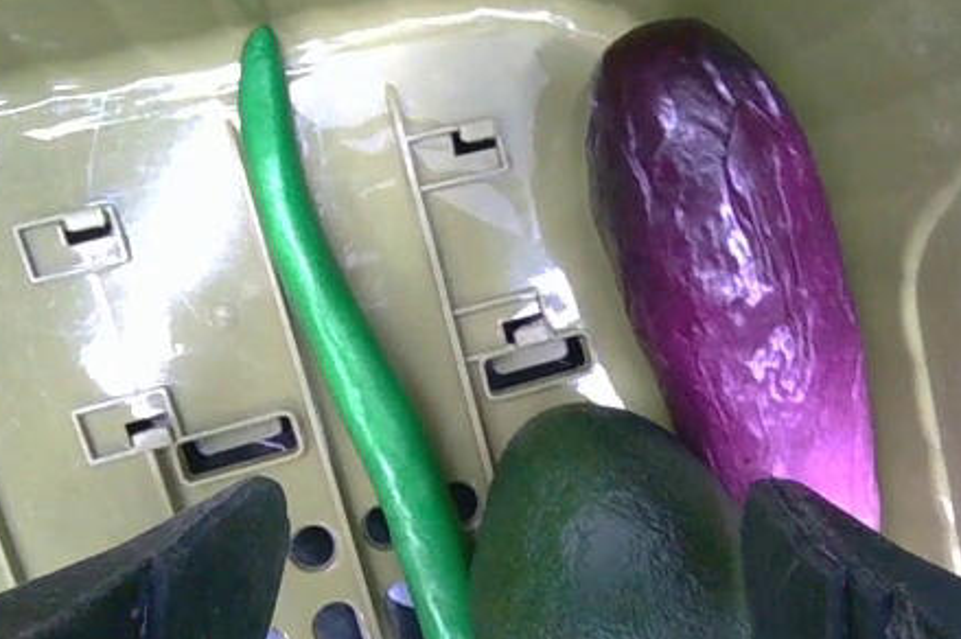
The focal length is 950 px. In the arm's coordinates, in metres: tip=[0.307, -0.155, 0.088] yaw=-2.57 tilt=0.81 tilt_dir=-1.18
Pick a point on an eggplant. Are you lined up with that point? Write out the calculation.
Eggplant: at (714, 215)
Where the gripper would land if lowered straight down: (491, 472)
Gap right in the picture ≈ 0.037 m
Gap up in the picture ≈ 0.045 m
Picture right, in the arm's axes = (cos(yaw), sin(yaw)) = (cos(-2.57), sin(-2.57)) = (-0.841, -0.541)
Picture up, in the arm's axes = (-sin(yaw), cos(yaw)) = (0.541, -0.841)
Move = gap right * picture right + gap up * picture up = 0.037 * (-0.841, -0.541) + 0.045 * (0.541, -0.841) = (-0.007, -0.058) m
Target = tip + move = (0.307, -0.155) + (-0.007, -0.058) = (0.300, -0.213) m
Distance to move = sqrt((-0.007)^2 + (-0.058)^2) = 0.058 m
Lined up (within 0.02 m)? 0.058 >= 0.02, so no
